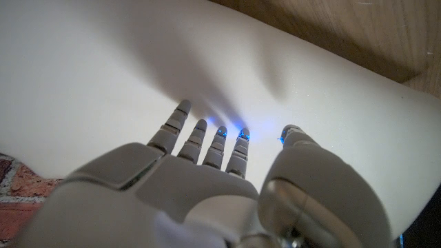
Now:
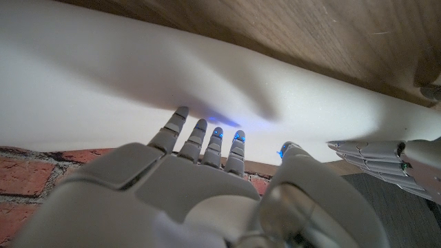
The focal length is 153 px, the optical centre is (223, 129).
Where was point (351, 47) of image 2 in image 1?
[336, 10]
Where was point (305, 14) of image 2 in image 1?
out of view
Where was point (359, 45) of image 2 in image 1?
[343, 9]
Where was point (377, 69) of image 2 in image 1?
[355, 38]
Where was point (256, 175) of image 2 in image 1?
hidden
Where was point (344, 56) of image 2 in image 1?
[329, 20]
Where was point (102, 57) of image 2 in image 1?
out of view
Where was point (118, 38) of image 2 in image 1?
out of view
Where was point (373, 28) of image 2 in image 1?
out of view
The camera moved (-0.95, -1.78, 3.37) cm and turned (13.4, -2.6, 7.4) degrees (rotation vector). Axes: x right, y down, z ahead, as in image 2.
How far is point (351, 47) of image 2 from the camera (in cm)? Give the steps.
Match in image 1: (336, 10)
Lens distortion: small, but non-square pixels can throw off triangulation
Depth by eye ≈ 14.9 cm
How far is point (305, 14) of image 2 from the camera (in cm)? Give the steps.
Match in image 1: out of view, so can't triangulate
Depth by eye ≈ 12.7 cm
